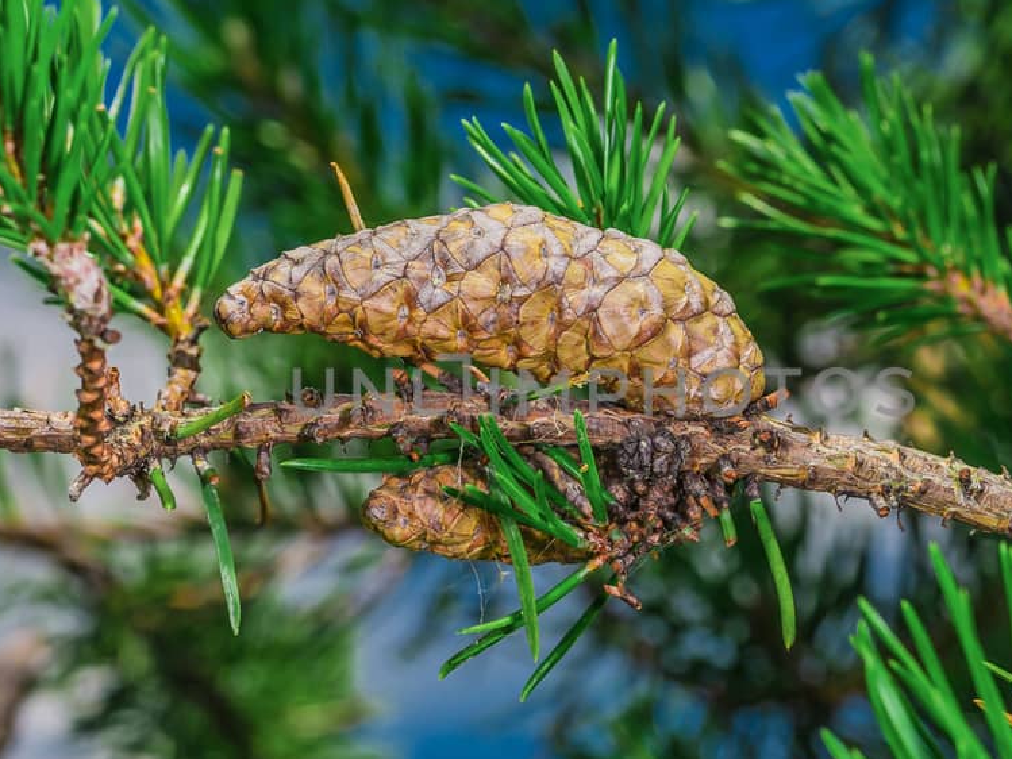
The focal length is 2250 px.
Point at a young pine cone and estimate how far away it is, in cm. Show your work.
Pixel: (515, 303)
Edges: (234, 285), (753, 342)
Apparent size = √((753 - 234)² + (342 - 285)²) = 522 px
Real size ≈ 4.7 cm
Distance from the camera = focal length × real size / apparent size = 2250 × 4.7 / 522 = 20.3 cm
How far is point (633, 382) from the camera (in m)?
0.20
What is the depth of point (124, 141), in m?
0.22
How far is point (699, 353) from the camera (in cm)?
20.3
